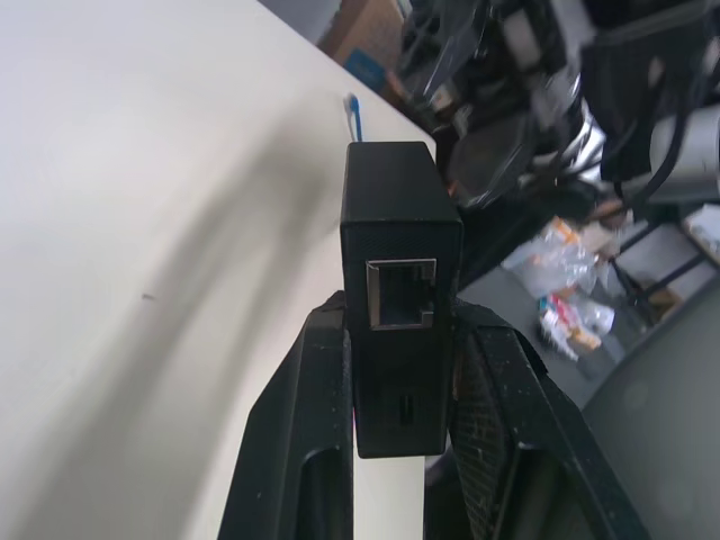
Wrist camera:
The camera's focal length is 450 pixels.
The camera is separated from the spot at pixel [269, 424] by 2.5 inches.
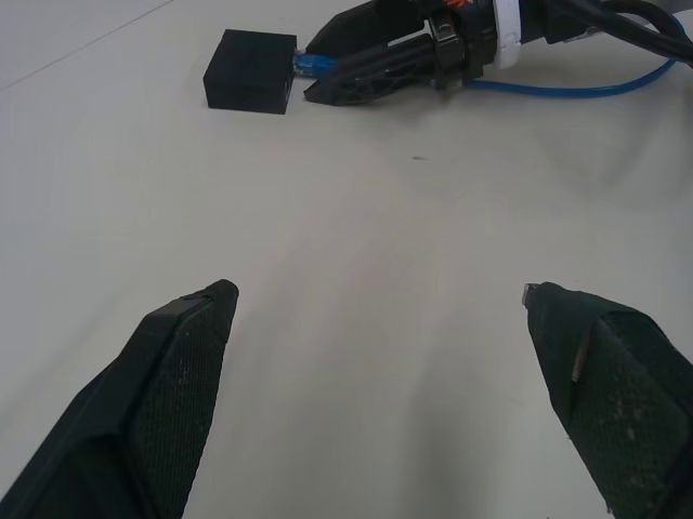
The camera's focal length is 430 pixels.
The camera is separated from the spot at pixel [652, 497] by 2.4 inches.
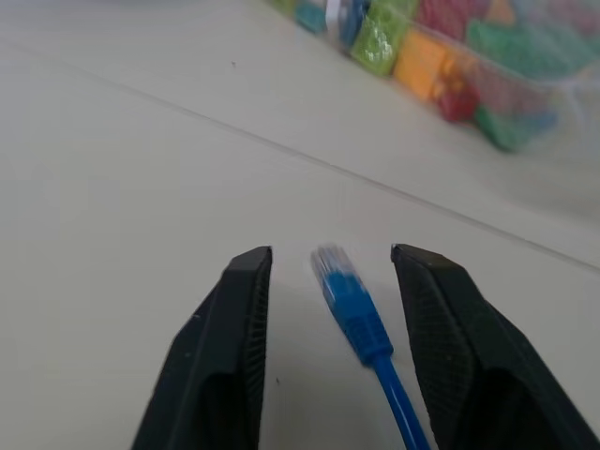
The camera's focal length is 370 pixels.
The camera is separated from the spot at pixel [394, 67] by 10.5 inches.
